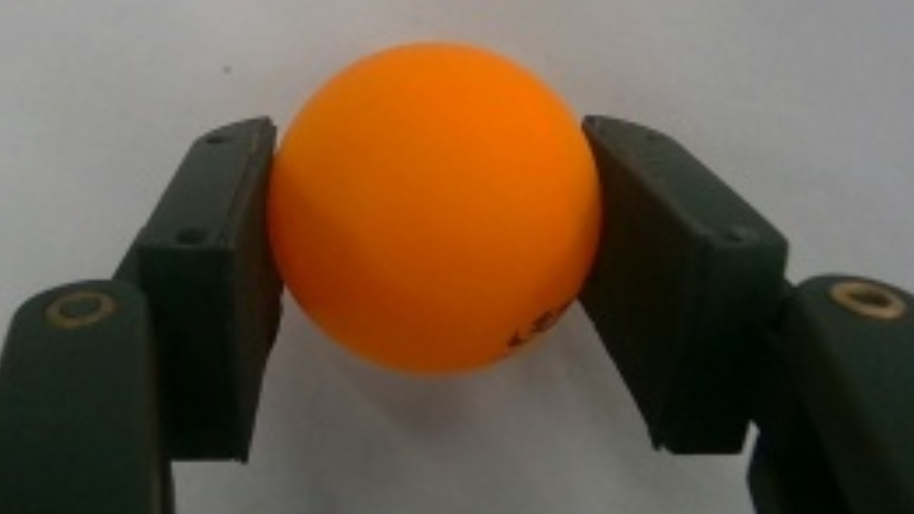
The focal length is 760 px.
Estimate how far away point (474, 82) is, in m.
0.092
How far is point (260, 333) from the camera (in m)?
0.089
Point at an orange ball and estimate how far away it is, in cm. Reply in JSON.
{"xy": [432, 204], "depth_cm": 8.6}
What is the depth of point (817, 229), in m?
0.117
